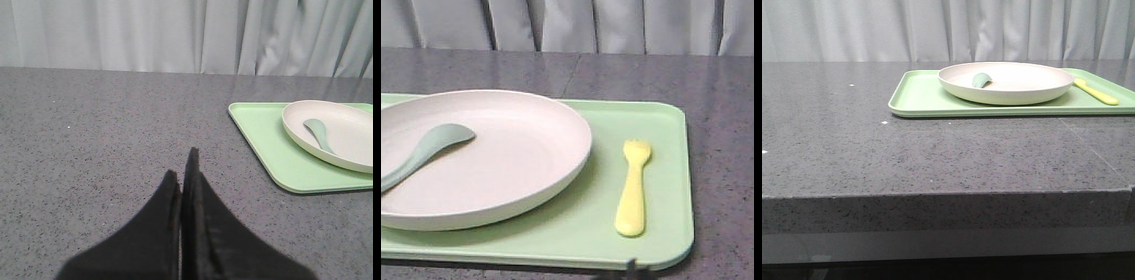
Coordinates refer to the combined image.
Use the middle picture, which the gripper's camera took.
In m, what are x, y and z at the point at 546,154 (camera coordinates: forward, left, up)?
(0.496, 0.019, -0.014)

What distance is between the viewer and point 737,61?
2.341 feet

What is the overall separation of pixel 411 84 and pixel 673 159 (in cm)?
35.9

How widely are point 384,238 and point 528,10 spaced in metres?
0.464

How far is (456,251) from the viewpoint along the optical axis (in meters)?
0.363

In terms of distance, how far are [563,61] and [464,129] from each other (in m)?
0.252

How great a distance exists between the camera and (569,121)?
0.511 meters

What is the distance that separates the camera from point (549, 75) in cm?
69.3

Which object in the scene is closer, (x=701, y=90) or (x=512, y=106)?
(x=512, y=106)

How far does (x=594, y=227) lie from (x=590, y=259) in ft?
0.169

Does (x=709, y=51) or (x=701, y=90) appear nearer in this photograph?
(x=701, y=90)

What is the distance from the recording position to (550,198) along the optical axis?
416 mm

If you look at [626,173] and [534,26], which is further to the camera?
[534,26]

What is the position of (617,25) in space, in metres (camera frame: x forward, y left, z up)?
(0.756, -0.070, 0.159)

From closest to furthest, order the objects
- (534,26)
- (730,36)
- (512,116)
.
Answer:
(512,116) < (730,36) < (534,26)

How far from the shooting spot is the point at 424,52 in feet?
2.608

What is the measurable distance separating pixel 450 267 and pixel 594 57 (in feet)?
1.461

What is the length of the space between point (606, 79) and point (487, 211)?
0.339 m

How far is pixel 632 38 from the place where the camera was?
762 mm

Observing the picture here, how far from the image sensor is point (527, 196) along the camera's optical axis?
385mm

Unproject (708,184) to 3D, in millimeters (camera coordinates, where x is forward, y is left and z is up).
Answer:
(447, -119, -37)

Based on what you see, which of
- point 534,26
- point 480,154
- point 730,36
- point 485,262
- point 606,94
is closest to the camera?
point 485,262

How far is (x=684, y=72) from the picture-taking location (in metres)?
0.687
